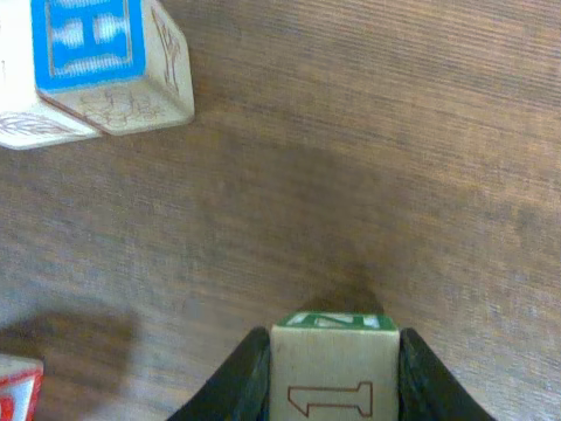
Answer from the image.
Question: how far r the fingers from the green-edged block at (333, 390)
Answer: Approximately 0.5 in.

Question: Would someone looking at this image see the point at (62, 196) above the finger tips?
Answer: Yes.

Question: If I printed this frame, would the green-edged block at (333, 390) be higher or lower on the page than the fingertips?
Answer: Lower.

